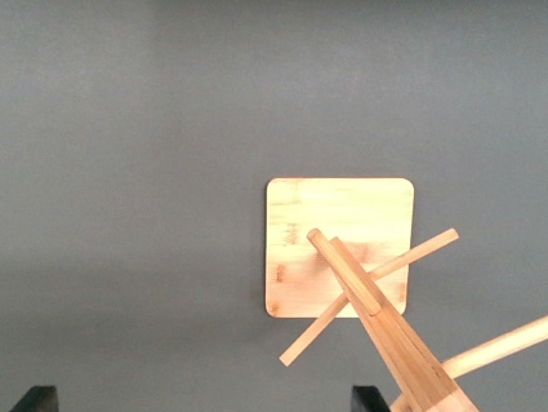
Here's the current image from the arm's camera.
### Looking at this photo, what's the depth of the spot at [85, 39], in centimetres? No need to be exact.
53

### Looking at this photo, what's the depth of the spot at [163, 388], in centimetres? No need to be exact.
59

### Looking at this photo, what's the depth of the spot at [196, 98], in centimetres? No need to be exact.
55

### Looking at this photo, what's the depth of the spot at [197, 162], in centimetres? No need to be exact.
56

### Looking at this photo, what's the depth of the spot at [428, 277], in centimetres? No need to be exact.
60

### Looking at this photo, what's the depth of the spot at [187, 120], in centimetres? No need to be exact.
55

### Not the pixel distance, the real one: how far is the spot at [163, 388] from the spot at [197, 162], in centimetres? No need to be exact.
28

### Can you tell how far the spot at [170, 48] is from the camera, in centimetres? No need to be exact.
54

